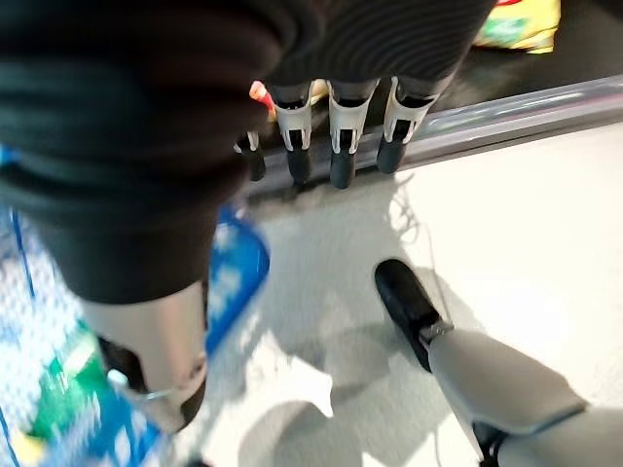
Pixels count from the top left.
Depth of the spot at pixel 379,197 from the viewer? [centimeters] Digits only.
61.8

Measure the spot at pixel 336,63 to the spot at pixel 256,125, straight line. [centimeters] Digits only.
3.3

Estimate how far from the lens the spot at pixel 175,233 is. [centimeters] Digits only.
6.7

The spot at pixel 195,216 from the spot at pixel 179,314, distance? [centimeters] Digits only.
3.1

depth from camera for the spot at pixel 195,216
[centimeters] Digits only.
6.6

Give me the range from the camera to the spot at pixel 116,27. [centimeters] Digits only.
4.1

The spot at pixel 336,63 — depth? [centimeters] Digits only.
8.0

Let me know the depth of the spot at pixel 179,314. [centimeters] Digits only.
8.3

